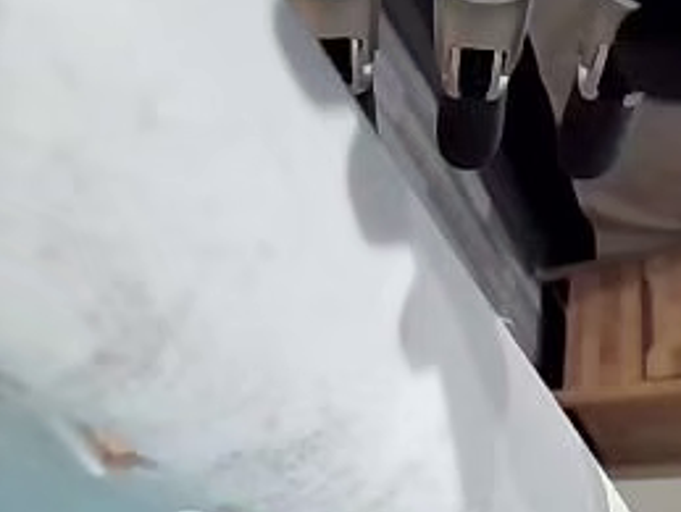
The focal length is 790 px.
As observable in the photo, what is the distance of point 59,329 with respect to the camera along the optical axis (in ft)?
0.178

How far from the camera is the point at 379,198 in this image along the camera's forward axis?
6.7 centimetres

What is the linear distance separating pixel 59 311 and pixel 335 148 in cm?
2.3

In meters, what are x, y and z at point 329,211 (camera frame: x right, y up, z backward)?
(-0.001, 0.003, -0.063)

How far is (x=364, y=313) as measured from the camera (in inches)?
2.65

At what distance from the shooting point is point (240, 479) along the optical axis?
0.068 meters

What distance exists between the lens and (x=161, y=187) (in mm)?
54

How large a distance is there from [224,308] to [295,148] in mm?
13

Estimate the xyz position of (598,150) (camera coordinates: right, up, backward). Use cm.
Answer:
(6.3, 2.6, -19.0)

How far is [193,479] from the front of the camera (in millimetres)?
67

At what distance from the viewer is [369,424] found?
71 mm

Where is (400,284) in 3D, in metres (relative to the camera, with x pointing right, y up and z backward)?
(0.005, -0.003, -0.070)

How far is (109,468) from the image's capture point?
6.4cm

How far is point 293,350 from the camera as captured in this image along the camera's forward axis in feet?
0.207
